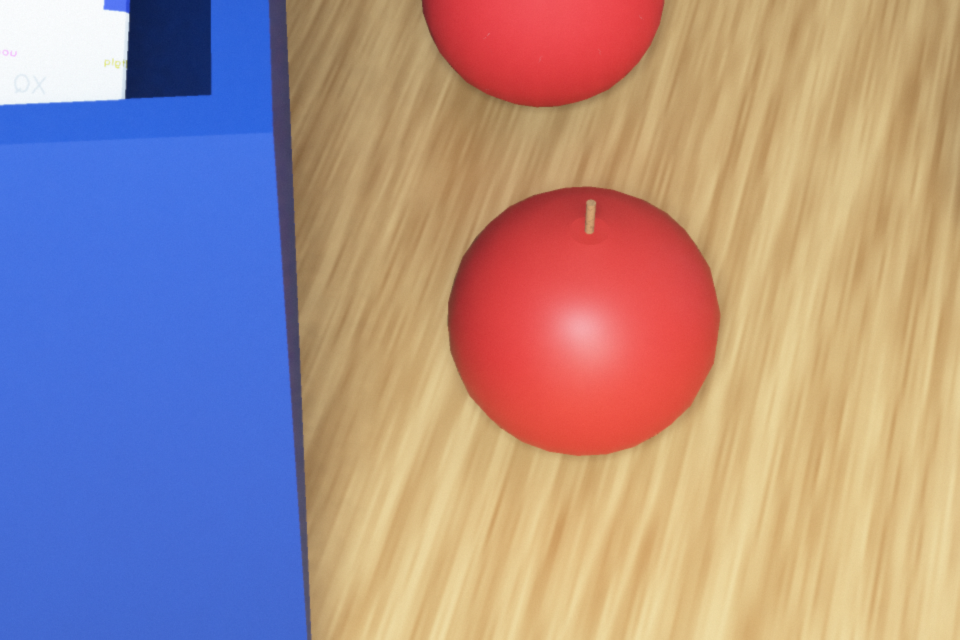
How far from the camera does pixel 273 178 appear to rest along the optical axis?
428mm

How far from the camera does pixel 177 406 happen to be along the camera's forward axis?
0.471 metres

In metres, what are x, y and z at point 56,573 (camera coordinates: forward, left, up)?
(0.507, 0.092, -0.055)

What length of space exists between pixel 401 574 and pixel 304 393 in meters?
0.071

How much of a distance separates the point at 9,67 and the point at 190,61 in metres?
0.306

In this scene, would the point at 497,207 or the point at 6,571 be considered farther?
the point at 497,207

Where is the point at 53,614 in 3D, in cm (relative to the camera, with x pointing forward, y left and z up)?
(51.7, 9.5, -6.5)

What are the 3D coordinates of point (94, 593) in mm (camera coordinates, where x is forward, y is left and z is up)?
(513, 85, -60)

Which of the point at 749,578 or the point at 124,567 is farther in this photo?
the point at 749,578

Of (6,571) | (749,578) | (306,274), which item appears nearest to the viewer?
(6,571)

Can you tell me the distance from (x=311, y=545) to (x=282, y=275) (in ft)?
0.654

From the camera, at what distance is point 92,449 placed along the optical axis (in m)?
0.478

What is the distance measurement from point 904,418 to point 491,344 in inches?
5.13

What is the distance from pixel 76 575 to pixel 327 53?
0.306 metres

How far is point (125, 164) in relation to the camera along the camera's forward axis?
422 millimetres

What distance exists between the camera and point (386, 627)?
614 mm

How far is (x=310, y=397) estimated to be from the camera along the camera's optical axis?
670mm

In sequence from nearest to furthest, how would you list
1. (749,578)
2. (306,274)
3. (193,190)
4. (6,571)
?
(193,190) → (6,571) → (749,578) → (306,274)

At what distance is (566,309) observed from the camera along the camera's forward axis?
0.608m

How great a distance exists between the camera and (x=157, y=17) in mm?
782

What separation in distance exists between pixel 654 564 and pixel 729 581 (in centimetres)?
2.1

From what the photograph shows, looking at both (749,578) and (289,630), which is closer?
(289,630)

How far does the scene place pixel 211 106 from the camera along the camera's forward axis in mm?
424
